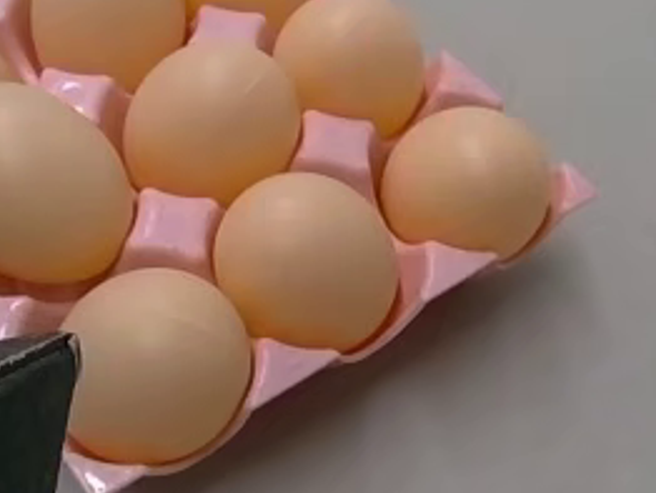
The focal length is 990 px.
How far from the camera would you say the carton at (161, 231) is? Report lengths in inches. It's about 8.5 inches away.
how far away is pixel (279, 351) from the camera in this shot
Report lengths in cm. It's about 19.9 centimeters away.
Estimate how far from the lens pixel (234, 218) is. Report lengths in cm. I'd say 21.1 centimeters.
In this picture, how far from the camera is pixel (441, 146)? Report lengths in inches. Maybe 9.0 inches.
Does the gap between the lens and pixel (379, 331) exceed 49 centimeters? No
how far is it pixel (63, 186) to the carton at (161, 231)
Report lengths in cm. Somewhere around 2.3 centimeters.
